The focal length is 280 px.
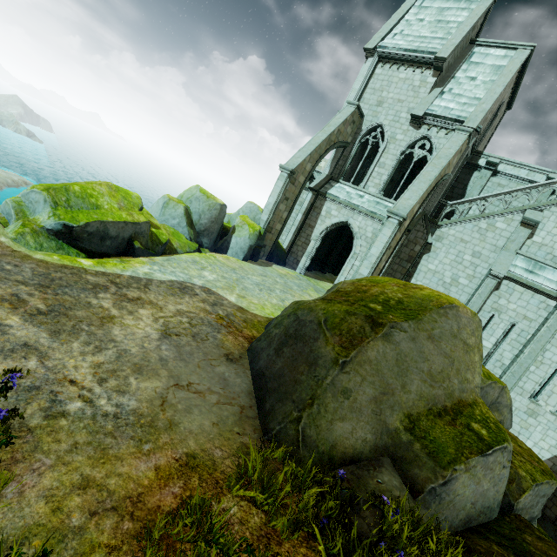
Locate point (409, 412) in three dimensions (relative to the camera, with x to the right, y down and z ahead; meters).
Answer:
(2.49, 2.54, 5.30)

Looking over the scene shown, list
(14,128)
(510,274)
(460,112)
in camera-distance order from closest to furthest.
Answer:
(510,274), (460,112), (14,128)

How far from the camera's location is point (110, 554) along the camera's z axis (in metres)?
2.34

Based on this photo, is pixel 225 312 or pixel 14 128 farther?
pixel 14 128

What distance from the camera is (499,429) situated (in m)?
5.64

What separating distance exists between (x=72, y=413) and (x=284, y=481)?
9.41 ft

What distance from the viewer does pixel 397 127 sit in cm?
1823

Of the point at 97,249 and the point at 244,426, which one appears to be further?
the point at 97,249

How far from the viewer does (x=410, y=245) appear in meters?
17.5

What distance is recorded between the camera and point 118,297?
20.8 ft

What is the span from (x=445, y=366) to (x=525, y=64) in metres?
22.9

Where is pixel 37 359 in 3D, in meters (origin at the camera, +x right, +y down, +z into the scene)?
(-3.36, 1.14, 3.88)

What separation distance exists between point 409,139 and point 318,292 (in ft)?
37.5

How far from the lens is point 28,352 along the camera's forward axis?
12.9 feet

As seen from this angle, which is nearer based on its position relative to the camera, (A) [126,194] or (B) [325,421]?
(B) [325,421]

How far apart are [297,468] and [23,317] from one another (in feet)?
16.0

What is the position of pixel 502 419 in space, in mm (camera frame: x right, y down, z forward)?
(6746, 4231, 8383)

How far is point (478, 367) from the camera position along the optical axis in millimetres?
6496

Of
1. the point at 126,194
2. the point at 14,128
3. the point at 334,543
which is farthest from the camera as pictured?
the point at 14,128

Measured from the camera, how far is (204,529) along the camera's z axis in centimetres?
266

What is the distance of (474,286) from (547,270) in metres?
3.22

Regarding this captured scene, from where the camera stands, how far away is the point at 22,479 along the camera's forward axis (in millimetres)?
2584

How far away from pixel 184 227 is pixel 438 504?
40.8 ft
